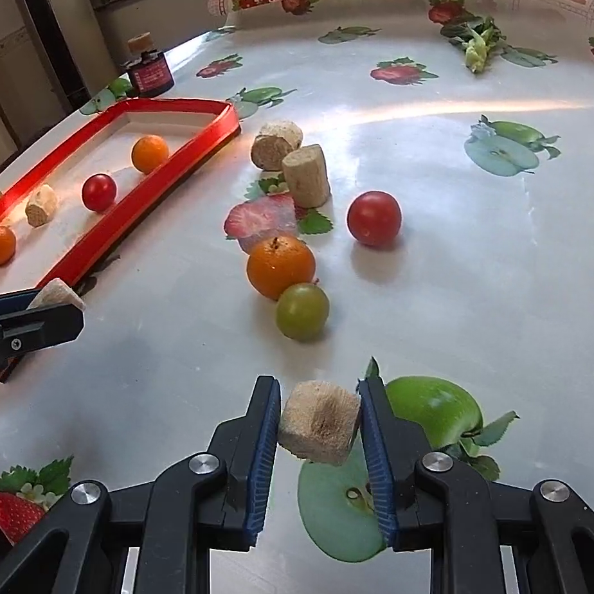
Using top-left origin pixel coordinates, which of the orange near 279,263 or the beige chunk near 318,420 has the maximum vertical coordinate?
the beige chunk

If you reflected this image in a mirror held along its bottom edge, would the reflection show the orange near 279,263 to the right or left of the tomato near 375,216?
left

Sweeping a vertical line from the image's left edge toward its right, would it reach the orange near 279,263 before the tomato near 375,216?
yes

